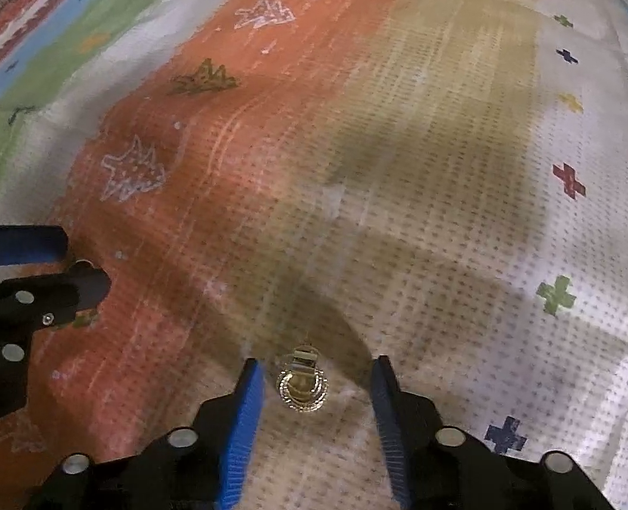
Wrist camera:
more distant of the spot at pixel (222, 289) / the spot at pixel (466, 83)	The spot at pixel (466, 83)
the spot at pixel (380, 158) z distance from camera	0.148 m
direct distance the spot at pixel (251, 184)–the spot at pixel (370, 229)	0.053 m
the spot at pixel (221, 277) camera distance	0.138 m
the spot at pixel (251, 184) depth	0.150 m
